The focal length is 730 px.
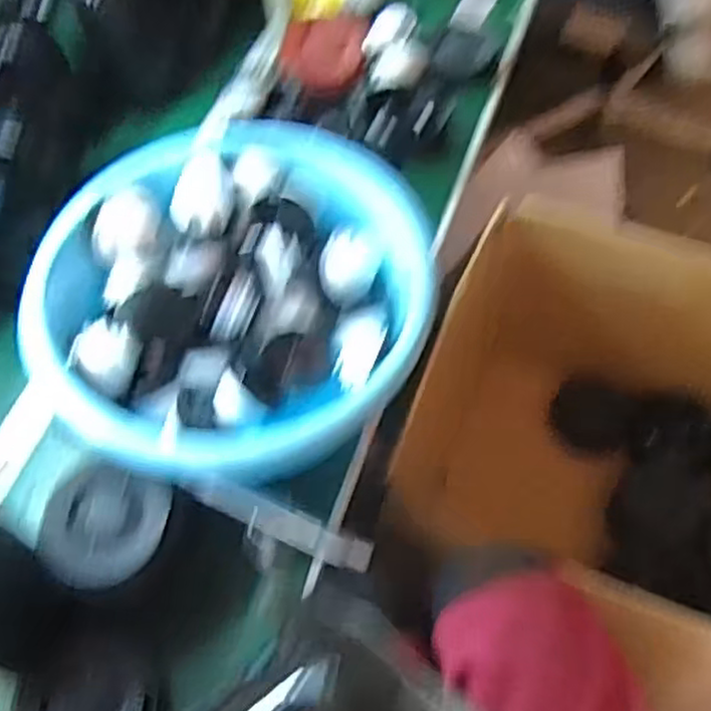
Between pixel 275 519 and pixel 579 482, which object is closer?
pixel 275 519

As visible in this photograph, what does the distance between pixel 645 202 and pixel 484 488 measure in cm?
91.1

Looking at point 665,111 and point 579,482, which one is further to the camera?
point 665,111

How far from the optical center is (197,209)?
28.65 inches

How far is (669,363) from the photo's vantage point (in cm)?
98.8

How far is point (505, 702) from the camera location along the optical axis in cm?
52.0

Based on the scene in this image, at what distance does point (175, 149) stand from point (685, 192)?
1179 millimetres

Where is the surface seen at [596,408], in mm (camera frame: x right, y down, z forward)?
(346, 76, 1040)

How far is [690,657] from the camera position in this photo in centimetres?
66.7

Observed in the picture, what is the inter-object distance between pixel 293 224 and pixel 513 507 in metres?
0.549

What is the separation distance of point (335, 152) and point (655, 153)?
1083 mm

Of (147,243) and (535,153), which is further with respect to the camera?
(535,153)

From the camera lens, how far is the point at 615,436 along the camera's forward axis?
1.025 m

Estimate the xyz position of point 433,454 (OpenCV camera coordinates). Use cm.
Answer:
(11.3, 14.3, 104.3)

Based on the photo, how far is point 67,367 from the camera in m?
0.645

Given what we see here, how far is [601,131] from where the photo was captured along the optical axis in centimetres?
162.9

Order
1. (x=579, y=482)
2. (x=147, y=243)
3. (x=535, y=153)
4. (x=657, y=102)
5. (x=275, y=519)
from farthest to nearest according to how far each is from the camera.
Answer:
(x=657, y=102) → (x=535, y=153) → (x=579, y=482) → (x=147, y=243) → (x=275, y=519)

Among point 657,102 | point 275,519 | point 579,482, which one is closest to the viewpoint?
point 275,519

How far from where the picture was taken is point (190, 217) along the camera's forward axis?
2.379 ft

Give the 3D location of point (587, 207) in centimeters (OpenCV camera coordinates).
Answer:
(39.7, -25.2, 124.5)

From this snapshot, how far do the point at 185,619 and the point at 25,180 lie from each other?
456mm

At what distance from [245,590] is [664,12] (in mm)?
1089

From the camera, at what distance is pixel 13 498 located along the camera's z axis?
667 mm
